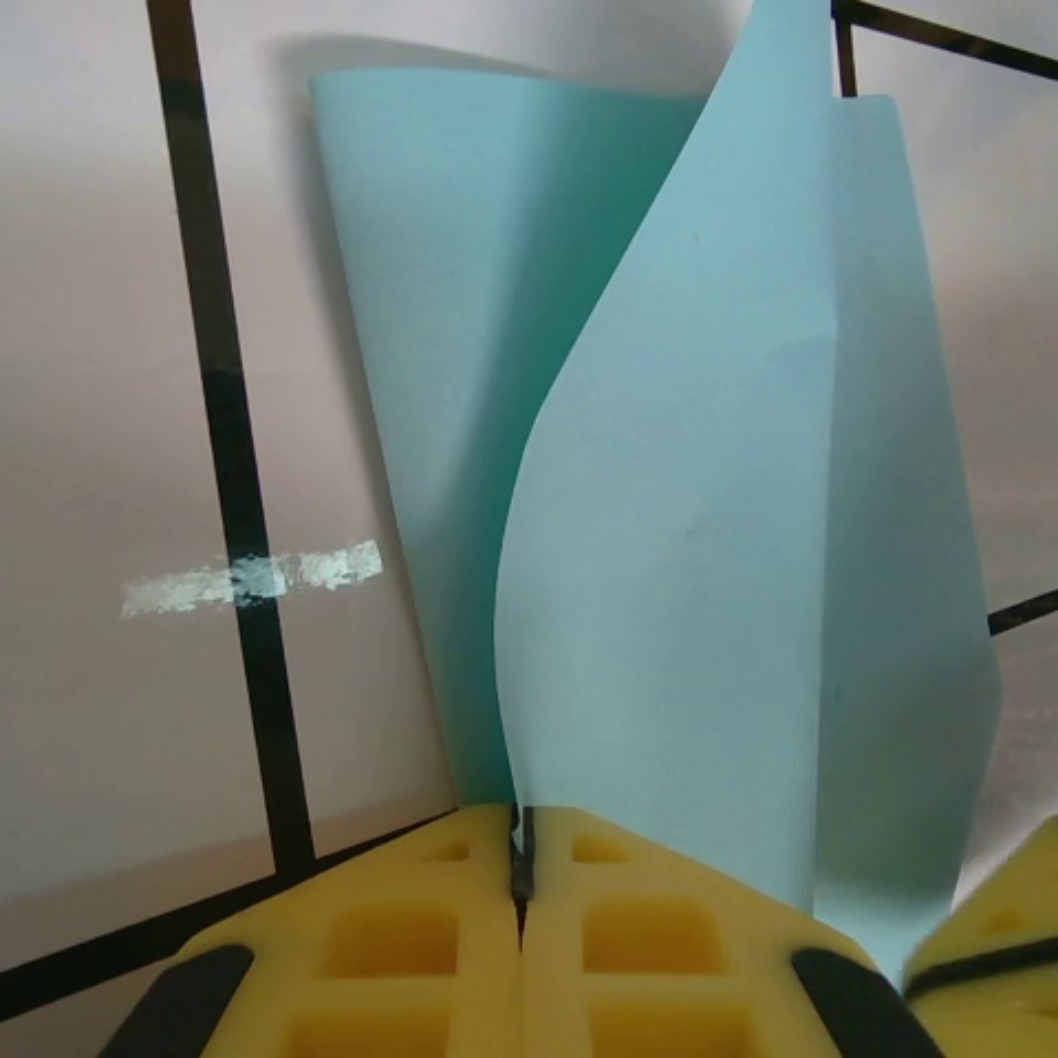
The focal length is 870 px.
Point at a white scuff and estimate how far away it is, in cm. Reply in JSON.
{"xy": [256, 578], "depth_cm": 8.2}
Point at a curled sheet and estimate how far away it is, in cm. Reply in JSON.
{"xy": [649, 331], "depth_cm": 10.4}
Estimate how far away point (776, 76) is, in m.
0.116
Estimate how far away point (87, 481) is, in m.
0.074
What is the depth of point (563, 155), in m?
0.101
